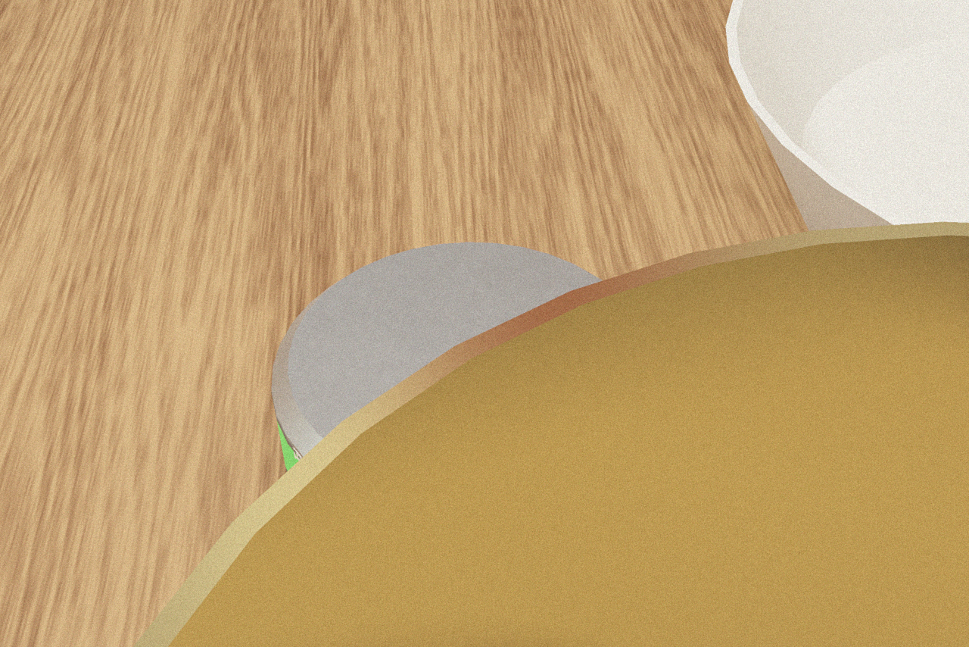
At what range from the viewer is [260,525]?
125 millimetres

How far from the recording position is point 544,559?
176mm

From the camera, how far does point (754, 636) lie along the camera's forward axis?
0.695 feet

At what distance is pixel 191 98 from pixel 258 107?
0.97 inches

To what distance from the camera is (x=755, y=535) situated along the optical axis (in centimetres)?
19.4

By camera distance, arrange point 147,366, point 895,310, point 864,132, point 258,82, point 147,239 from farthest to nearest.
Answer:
point 258,82 → point 864,132 → point 147,239 → point 147,366 → point 895,310

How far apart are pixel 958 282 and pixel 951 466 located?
36mm

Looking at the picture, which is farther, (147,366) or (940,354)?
(147,366)

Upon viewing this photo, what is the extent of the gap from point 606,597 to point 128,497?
13.5cm

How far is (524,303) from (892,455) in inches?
4.21

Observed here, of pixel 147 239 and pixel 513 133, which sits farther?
pixel 513 133

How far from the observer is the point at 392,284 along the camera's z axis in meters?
0.28

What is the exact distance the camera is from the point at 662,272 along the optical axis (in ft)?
0.51

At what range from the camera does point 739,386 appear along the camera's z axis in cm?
17.1

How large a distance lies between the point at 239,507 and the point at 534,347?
147 mm

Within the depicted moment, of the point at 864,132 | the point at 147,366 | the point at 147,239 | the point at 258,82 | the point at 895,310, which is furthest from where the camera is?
the point at 258,82

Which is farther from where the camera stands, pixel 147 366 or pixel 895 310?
pixel 147 366

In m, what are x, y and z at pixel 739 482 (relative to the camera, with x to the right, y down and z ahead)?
(0.039, 0.024, 0.185)

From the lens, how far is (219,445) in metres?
0.29

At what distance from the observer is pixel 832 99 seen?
0.40m

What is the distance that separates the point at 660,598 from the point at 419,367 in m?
0.08

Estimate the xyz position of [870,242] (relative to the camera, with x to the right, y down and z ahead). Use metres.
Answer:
(0.051, -0.011, 0.159)

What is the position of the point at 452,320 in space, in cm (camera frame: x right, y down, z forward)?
(-0.7, -0.1, 27.1)
